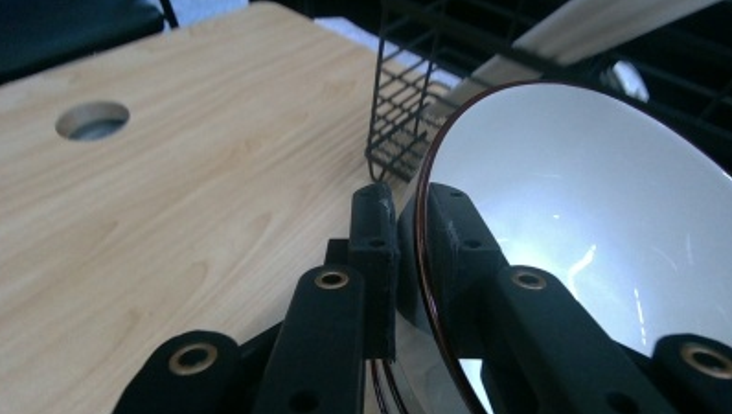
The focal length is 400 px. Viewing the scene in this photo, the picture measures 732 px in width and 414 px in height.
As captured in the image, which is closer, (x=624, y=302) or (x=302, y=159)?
(x=624, y=302)

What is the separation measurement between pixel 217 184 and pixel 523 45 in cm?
20.5

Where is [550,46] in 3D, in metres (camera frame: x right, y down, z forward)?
(0.072, -0.063, 0.154)

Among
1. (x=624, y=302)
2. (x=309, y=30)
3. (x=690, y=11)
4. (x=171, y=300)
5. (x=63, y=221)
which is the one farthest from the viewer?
(x=309, y=30)

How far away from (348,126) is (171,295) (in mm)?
183

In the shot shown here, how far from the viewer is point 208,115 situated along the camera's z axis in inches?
12.62

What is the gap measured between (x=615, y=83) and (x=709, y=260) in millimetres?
104

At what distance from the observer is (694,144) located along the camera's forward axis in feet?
0.504

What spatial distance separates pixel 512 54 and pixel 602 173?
0.204 ft

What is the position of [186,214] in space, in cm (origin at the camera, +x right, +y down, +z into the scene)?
(-11.4, 0.5, 25.4)

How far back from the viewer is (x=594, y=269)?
0.171 metres

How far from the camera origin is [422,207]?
0.289ft

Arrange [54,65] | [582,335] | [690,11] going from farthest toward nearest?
1. [54,65]
2. [690,11]
3. [582,335]

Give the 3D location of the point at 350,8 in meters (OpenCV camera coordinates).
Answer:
(-0.056, -0.703, 1.405)

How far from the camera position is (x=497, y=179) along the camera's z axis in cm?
15.9

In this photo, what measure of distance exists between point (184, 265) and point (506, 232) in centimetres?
17.7

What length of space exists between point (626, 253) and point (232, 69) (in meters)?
0.340

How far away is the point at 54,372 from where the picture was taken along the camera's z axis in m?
0.187

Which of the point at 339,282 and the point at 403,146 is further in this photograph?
the point at 403,146

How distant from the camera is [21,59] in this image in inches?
26.21

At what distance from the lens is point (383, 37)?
0.212m

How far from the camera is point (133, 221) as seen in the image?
0.247 m

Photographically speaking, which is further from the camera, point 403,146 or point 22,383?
point 403,146
